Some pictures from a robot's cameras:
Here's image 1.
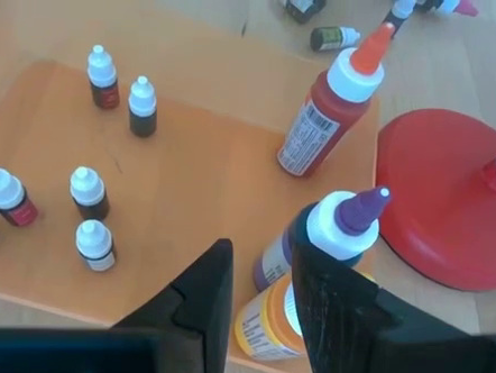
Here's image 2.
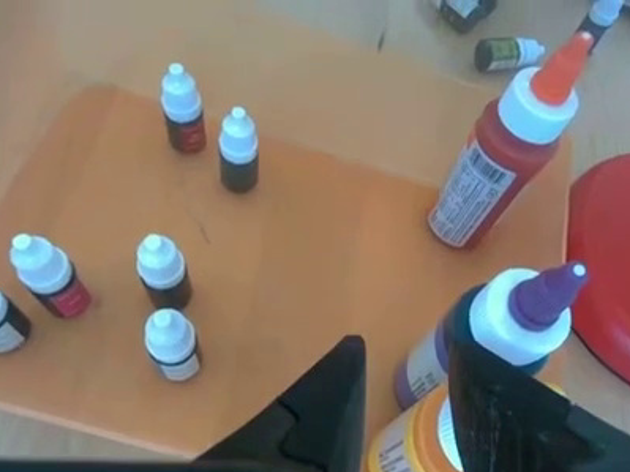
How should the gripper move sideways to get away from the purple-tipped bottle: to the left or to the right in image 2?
left
